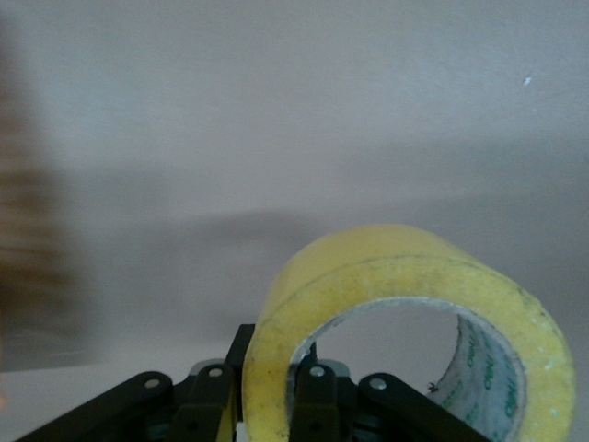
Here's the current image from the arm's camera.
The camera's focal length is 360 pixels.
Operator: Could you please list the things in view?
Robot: There is a roll of yellow tape, a black gripper, a pale surface and a blurry brown object at the left edge.
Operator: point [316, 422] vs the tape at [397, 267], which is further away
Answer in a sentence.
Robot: The tape at [397, 267] is farther.
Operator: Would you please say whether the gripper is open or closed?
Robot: The gripper appears to be closed around the side of the ring-shaped object it is holding.
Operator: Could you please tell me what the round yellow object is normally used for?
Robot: Sticking or sealing things
